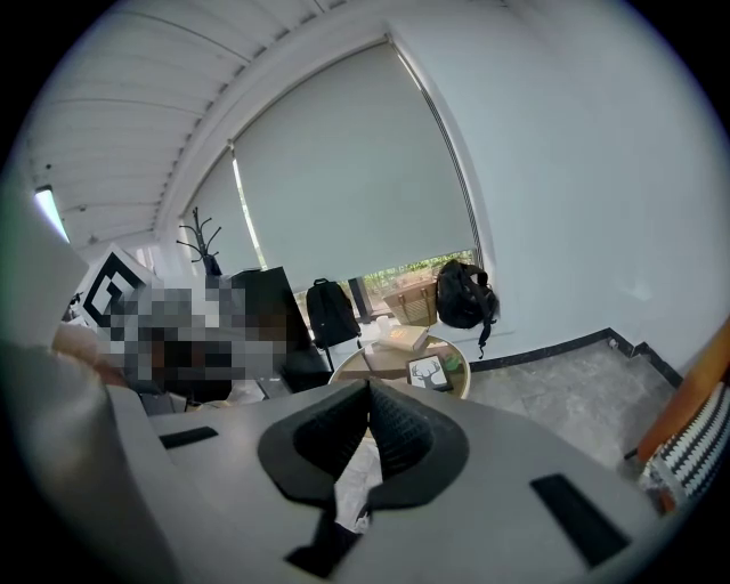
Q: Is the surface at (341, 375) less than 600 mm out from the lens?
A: No.
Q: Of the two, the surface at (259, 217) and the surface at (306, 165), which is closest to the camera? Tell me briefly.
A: It looks like the surface at (306, 165) is nearer.
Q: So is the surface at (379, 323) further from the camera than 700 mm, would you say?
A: Yes.
